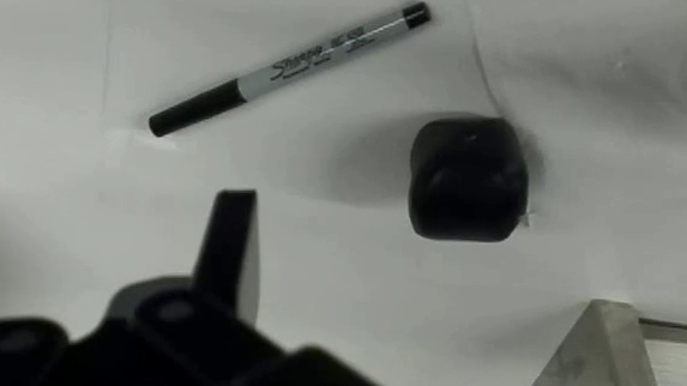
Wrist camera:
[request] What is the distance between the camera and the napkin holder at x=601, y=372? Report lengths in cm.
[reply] 46.2 centimeters
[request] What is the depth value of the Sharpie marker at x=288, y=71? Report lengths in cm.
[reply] 37.7 centimeters
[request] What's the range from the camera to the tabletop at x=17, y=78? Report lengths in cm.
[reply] 39.0 centimeters
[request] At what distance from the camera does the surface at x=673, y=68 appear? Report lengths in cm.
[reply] 38.1 centimeters
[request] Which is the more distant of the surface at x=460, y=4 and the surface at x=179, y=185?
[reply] The surface at x=179, y=185
